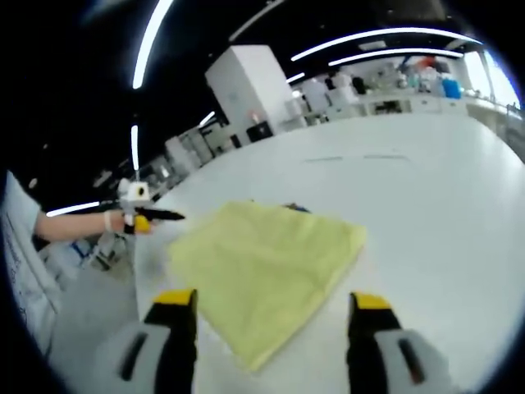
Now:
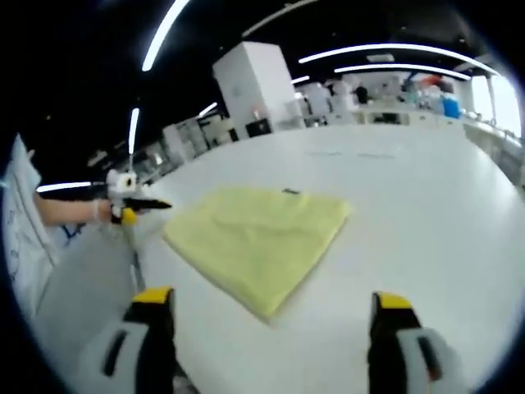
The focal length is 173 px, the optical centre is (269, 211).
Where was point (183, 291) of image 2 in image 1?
hidden
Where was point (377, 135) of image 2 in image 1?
[380, 130]
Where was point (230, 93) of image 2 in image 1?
[226, 100]
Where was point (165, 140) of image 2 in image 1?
[169, 153]
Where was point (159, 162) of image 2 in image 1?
[165, 175]
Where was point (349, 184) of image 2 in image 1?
[352, 202]
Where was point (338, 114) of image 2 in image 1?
[338, 108]
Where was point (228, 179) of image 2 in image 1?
[221, 199]
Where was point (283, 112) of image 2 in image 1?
[282, 112]
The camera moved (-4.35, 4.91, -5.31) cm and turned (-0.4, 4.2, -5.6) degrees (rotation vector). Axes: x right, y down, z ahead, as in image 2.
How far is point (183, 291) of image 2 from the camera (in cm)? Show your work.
Match in image 1: hidden, so can't triangulate
Depth by eye ~ 20.5 cm
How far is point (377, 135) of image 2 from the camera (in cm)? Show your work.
Match in image 1: (380, 130)
Lens distortion: too large to triangulate
Depth by eye ~ 52.7 cm
